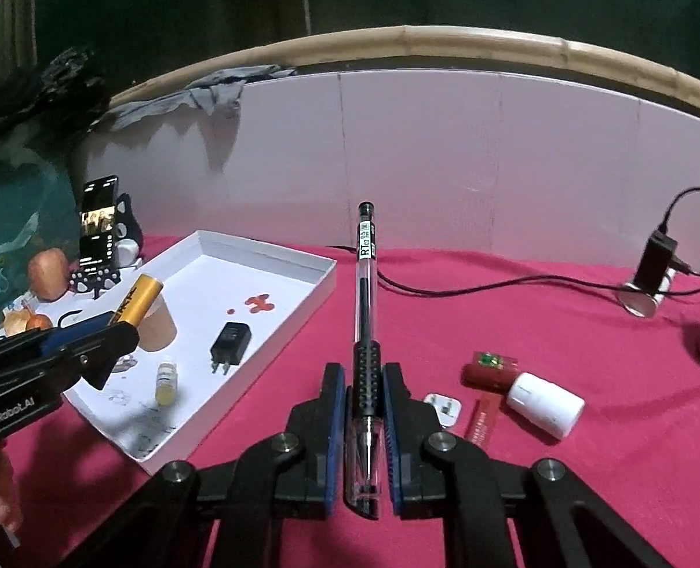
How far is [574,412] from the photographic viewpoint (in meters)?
0.21

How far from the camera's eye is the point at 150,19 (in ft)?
1.67

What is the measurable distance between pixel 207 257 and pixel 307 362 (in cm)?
27.9

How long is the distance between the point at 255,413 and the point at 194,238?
322 mm

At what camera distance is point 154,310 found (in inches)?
13.31

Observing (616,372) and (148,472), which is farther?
(616,372)

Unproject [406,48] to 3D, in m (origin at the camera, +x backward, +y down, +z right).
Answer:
(-0.375, -0.296, 0.069)

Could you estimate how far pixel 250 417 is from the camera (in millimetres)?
287

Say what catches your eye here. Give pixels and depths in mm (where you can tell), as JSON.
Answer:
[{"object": "white pill bottle", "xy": [545, 405], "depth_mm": 228}, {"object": "clear black-grip pen", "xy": [365, 306]}]

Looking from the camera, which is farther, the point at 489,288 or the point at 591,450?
the point at 489,288

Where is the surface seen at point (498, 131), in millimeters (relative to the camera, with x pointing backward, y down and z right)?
(-376, -184, 178)

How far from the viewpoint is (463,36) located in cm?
34.7

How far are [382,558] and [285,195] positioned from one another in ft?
1.49

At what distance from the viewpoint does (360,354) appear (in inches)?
5.04

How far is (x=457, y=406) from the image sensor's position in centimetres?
24.8

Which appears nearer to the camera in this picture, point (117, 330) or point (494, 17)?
point (117, 330)

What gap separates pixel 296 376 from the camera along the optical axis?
324 mm

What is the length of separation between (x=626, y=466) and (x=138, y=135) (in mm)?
766
